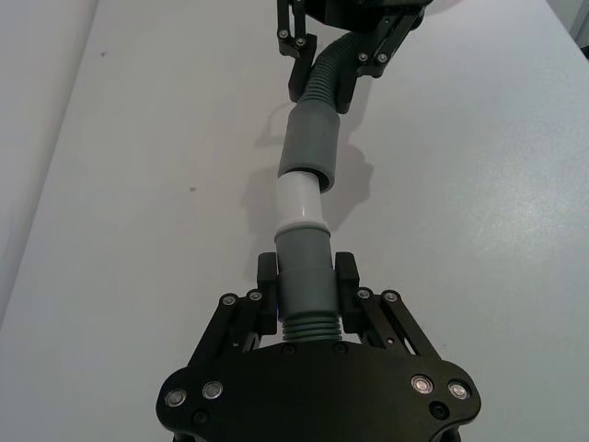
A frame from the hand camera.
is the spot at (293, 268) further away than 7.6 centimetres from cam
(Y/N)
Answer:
Y
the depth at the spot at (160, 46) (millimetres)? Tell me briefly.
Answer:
The distance between the lens and the spot at (160, 46) is 480 millimetres.
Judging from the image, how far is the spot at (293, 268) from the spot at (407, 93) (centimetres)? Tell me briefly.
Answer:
Between the spot at (293, 268) and the spot at (407, 93), the distance is 26.4 centimetres.
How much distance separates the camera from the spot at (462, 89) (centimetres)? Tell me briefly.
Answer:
The spot at (462, 89) has a depth from the camera of 34.3 centimetres.
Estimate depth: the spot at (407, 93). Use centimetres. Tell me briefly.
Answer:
The depth of the spot at (407, 93) is 35.1 centimetres.
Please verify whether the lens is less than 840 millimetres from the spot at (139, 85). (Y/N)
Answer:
Y
